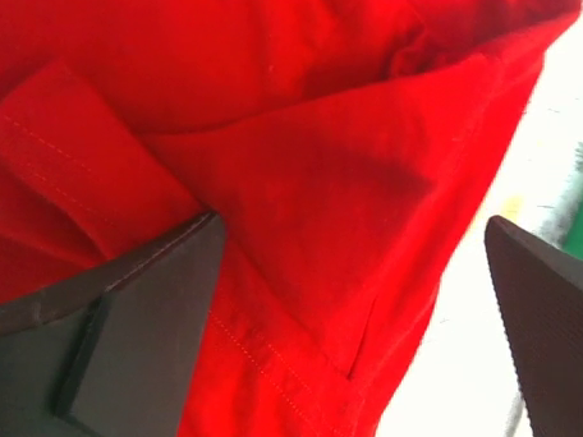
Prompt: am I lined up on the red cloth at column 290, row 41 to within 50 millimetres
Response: Yes

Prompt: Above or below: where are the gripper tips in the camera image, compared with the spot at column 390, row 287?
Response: Above

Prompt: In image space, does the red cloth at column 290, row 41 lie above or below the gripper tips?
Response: Above

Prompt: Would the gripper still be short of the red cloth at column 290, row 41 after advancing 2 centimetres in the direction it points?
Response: Yes

